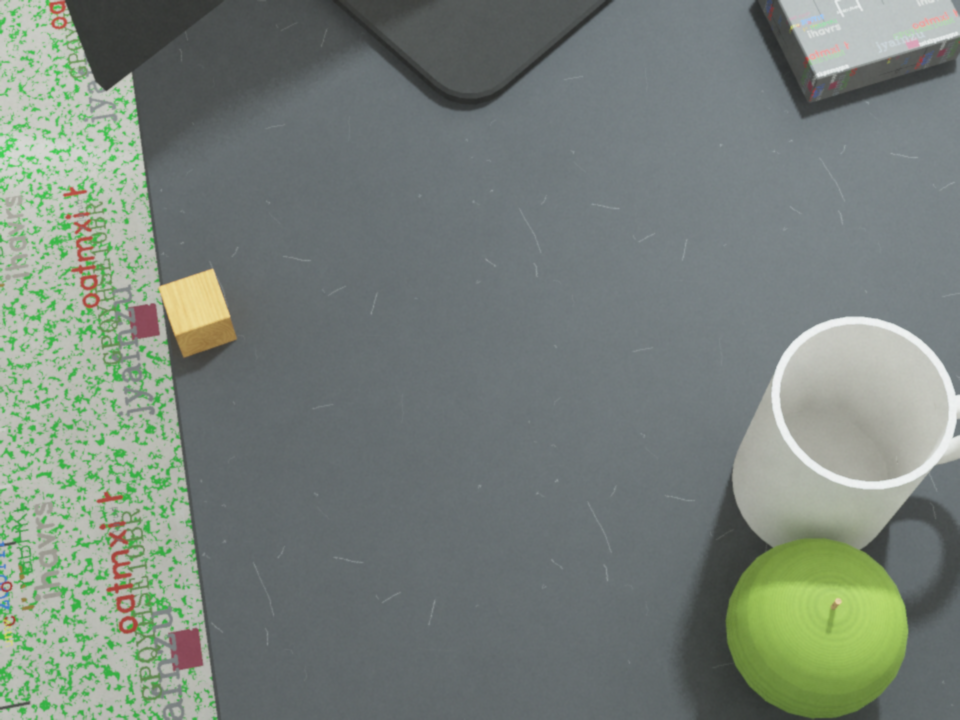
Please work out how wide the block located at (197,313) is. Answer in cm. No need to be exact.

roughly 3 centimeters

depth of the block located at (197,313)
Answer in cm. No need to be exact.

roughly 80 centimeters

